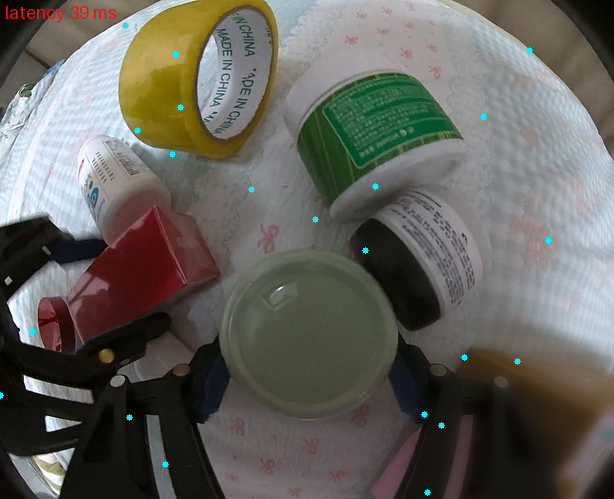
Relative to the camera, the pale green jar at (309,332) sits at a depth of 9 cm.
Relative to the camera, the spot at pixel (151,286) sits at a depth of 9 cm.
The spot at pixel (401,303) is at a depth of 8 cm.
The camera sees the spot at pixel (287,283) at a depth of 9 cm.
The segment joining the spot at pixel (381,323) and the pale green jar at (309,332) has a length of 3 cm.
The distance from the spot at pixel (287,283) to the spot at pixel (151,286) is 6 cm.
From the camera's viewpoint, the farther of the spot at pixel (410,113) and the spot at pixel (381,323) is the spot at pixel (381,323).
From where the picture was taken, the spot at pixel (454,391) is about 6 cm away.
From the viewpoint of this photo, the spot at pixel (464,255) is 7 cm away.
